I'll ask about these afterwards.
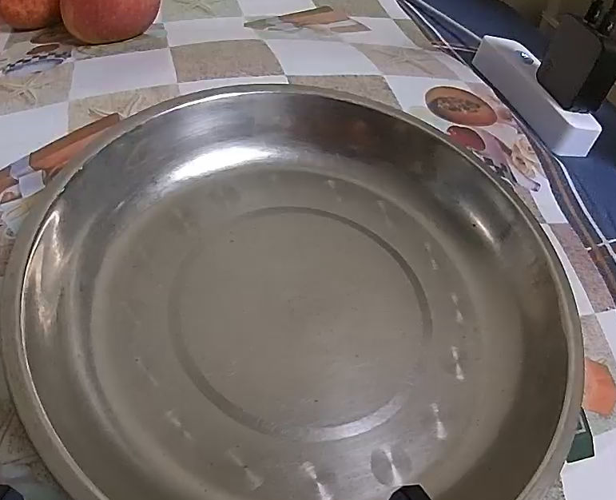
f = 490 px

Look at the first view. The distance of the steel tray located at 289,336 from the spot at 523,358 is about 10.5 cm.
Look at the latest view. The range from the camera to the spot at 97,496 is 11.8 cm.
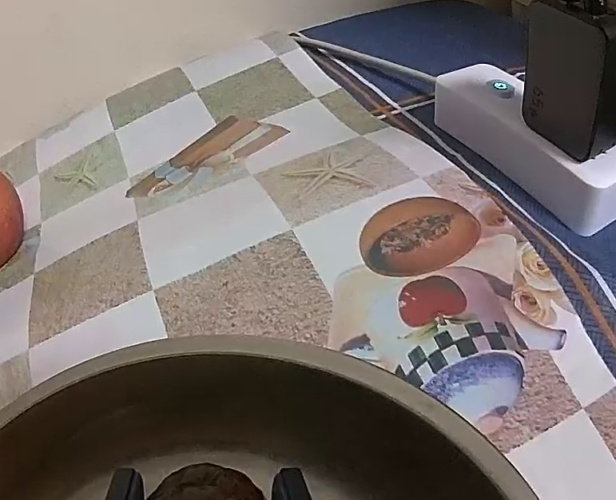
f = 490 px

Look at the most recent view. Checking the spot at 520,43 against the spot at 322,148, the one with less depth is the spot at 322,148.
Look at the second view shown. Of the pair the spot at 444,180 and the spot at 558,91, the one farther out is the spot at 444,180.
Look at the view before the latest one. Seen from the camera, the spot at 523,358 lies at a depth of 20.0 cm.
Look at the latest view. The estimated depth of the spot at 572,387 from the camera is 15.6 cm.
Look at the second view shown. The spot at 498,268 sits 18.7 cm from the camera.
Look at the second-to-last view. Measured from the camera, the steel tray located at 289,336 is 19.9 cm away.
